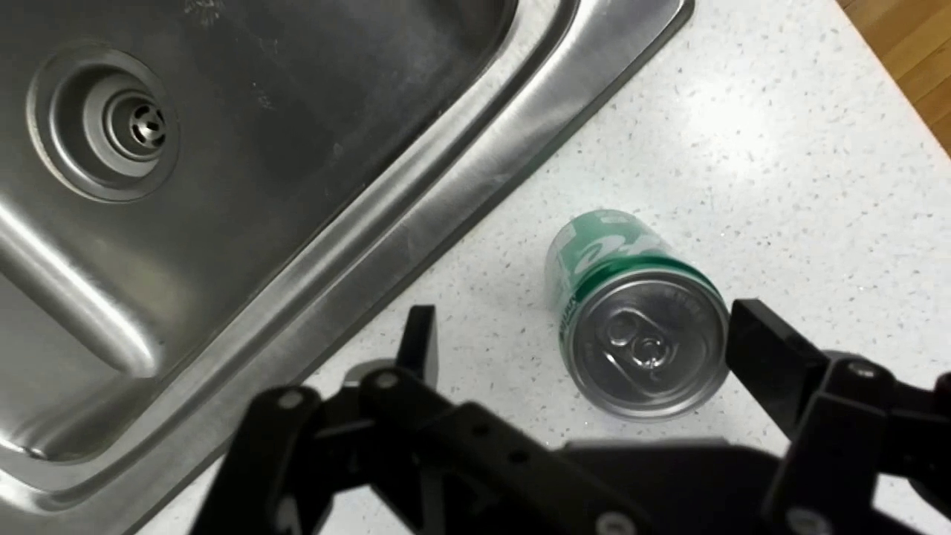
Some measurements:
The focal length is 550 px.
Width of the can greater than 4 centimetres? (Y/N)
Answer:
Y
